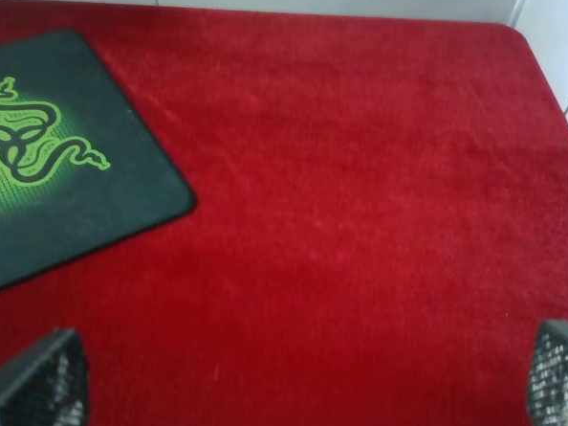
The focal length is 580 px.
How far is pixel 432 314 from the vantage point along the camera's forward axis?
0.416 meters

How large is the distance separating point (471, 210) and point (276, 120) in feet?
0.623

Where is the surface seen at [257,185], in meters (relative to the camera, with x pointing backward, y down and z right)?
(-0.485, -0.023, -0.022)

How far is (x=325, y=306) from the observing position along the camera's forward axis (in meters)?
0.415

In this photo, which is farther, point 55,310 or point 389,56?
point 389,56

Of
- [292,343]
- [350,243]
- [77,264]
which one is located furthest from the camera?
[350,243]

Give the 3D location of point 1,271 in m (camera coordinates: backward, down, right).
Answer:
(-0.413, 0.041, -0.197)

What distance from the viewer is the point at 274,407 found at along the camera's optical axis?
366mm

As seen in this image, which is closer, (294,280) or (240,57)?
(294,280)

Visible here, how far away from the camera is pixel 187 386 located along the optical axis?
372mm

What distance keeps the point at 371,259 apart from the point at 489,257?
0.093 metres

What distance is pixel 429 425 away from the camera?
0.365 metres

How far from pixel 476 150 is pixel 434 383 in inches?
9.23

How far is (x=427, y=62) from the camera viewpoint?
60.7 centimetres

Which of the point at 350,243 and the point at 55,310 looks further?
the point at 350,243

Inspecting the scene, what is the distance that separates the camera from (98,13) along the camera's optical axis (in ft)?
2.034

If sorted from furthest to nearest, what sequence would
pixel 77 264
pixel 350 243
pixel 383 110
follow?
pixel 383 110, pixel 350 243, pixel 77 264

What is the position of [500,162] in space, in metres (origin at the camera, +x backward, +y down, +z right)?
(-0.520, -0.045, 0.193)

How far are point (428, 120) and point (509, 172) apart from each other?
89mm

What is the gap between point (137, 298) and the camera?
0.410 metres

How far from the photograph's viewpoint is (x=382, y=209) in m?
0.477

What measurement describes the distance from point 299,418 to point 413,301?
4.77 inches

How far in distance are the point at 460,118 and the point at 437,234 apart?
0.486 ft
